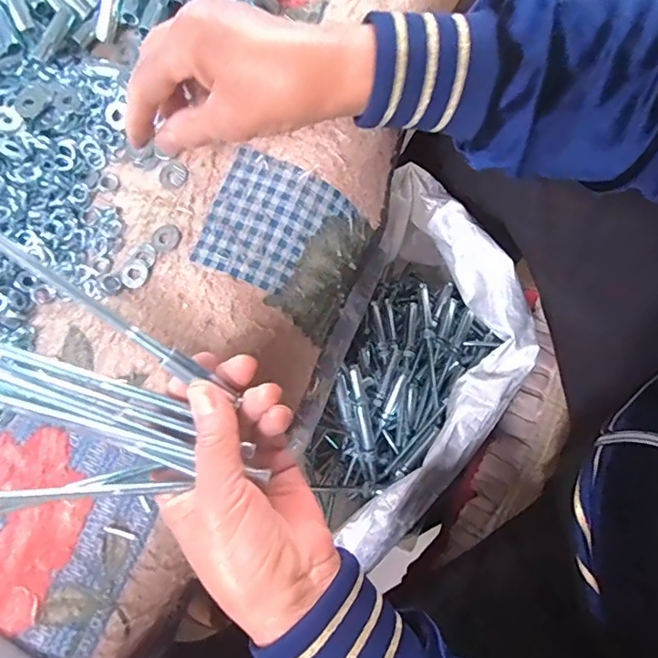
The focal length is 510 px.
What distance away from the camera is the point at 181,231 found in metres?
0.335

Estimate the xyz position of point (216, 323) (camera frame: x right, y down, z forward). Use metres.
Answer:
(-0.069, -0.004, 0.315)

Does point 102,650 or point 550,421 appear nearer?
point 102,650

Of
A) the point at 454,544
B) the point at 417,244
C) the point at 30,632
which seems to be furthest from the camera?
the point at 417,244

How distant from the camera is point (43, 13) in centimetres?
36.6

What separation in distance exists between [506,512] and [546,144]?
0.330m

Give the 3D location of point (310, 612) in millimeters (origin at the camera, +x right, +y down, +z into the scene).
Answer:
(-9, 130, 236)

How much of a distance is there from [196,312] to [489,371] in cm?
24.0

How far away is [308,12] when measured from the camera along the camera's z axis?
1.203ft

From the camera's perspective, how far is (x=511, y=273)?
41.6cm

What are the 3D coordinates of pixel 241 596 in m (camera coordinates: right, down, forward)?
(-0.040, 0.122, 0.235)

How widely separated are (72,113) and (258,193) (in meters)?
0.143

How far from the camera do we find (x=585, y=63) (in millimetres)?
253

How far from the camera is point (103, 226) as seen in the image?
13.38 inches

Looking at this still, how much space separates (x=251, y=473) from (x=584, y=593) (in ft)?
0.811

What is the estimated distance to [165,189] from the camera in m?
0.343

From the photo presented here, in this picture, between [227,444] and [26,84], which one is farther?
[26,84]

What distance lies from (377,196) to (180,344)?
0.184m

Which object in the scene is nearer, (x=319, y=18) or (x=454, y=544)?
(x=319, y=18)

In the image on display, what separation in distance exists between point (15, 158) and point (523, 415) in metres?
0.460

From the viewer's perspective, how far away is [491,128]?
269 millimetres

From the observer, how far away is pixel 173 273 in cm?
32.8

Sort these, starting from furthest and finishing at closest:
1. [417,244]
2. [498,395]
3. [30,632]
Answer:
[417,244]
[498,395]
[30,632]
